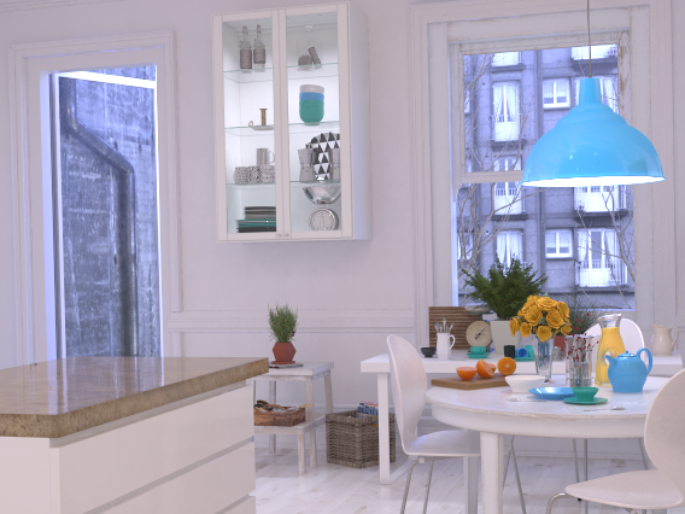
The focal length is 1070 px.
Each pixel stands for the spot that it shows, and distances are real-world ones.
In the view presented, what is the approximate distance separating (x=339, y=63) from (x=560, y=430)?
3115 mm

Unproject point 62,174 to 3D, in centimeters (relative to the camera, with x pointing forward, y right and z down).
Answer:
(719, -188, -55)

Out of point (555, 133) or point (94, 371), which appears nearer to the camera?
point (94, 371)

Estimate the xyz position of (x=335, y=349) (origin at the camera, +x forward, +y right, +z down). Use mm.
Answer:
(6359, -40, 550)

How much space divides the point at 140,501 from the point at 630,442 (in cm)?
407

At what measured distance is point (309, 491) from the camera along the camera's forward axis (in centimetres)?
519

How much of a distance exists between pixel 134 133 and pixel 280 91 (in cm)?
199

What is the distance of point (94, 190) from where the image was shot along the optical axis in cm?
739

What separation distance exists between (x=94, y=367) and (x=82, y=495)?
0.88 meters

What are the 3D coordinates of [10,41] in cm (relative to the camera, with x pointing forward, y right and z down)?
(697, -216, -140)

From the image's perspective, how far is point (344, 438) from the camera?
582 centimetres

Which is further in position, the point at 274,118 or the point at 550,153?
the point at 274,118

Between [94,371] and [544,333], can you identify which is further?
[544,333]

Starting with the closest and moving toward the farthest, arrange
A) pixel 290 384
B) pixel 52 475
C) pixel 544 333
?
pixel 52 475, pixel 544 333, pixel 290 384

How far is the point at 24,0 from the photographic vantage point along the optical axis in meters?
6.93

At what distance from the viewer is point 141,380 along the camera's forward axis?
2.62 metres

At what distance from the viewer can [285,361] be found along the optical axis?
5916 mm

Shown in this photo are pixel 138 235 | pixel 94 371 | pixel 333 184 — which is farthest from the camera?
pixel 138 235

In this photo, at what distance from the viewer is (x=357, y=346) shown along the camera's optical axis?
632 cm

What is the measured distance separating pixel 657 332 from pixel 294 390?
7.32 feet

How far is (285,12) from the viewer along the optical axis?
237 inches

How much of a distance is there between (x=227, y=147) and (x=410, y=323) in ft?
4.80

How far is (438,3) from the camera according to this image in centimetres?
616
